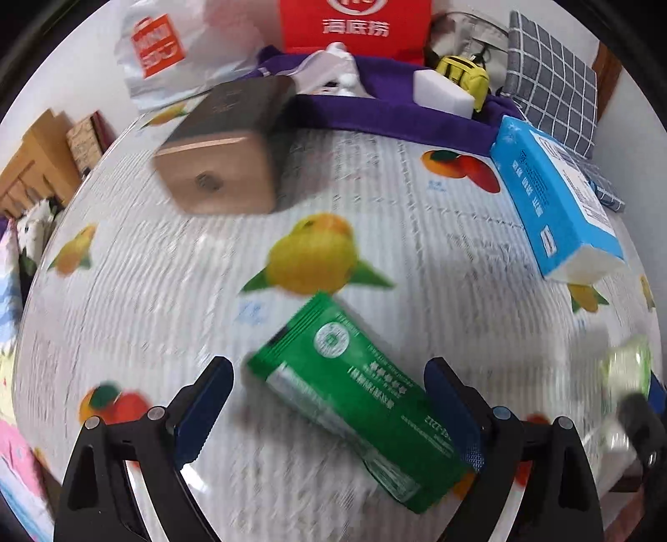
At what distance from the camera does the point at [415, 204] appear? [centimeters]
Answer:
17.6 cm
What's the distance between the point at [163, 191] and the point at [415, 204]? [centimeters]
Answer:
21.5 cm
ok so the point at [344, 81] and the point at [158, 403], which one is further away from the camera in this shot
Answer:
The point at [344, 81]
